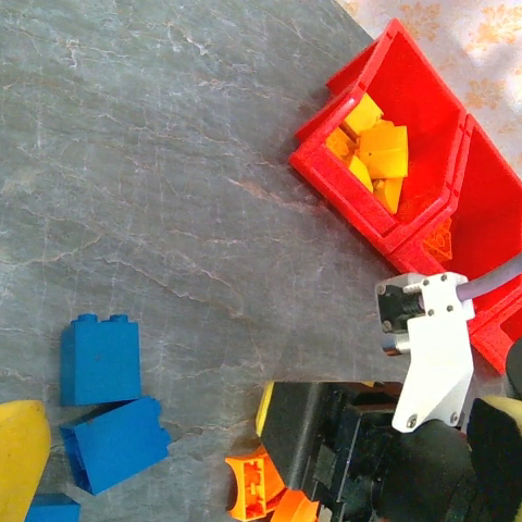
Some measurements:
<question>How far is it, along the gripper's heading, from the fingertips to the yellow lego near (x=382, y=151)?</question>
<answer>Approx. 12.0 in</answer>
<question>Which way should you move, and how far in each direction, so you point directly at the orange block near (x=259, y=483)?</question>
<answer>Right: 0.1 in, then down: 6.1 in</answer>
<question>Which way should the end effector shift to line up with the yellow lego near (x=382, y=151), left or right?</question>
<answer>Right</answer>
<question>distance from camera to the orange block near (x=259, y=483)?</question>
<answer>Approx. 9.9 in</answer>
<question>left/right distance from the fingertips to the blue lego near (x=99, y=352)</question>
<answer>Left: 3.0 in</answer>
<question>What is the depth gap between the gripper fingertips and the blue lego near (x=99, y=352), along the approach direction only?</question>
<answer>Approx. 3.8 in</answer>
